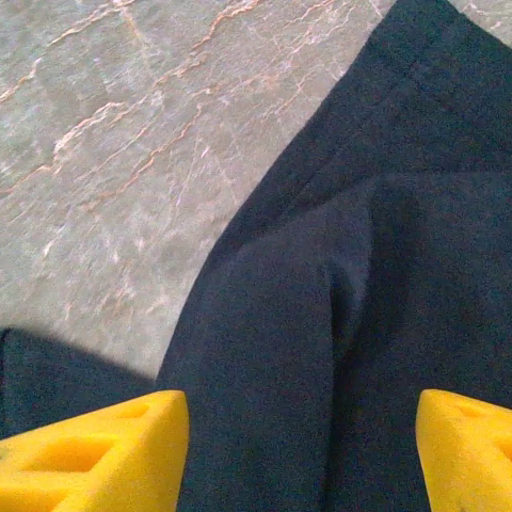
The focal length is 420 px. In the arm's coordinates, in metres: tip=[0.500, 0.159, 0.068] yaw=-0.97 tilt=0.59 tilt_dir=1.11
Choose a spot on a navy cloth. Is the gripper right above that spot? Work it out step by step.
Navy cloth: pixel (437, 237)
Where the gripper would land: (338, 374)
Offset right in the image ≈ 0.030 m
Offset up in the image ≈ 0.042 m
Image right, in the arm's axes = (cos(yaw), sin(yaw)) = (cos(-0.97), sin(-0.97)) = (0.565, -0.825)
Image up, in the arm's axes = (-sin(yaw), cos(yaw)) = (0.825, 0.565)
Move = offset right · image right + offset up · image up = 0.030 · (0.565, -0.825) + 0.042 · (0.825, 0.565) = (0.052, -0.001) m
Target = tip + move = (0.500, 0.159) + (0.052, -0.001) = (0.552, 0.158) m
Length of the move = √(0.052² + (-0.001)²) = 0.052 m
Lined up (within 0.02 m)? 0.052 ≥ 0.02, so no
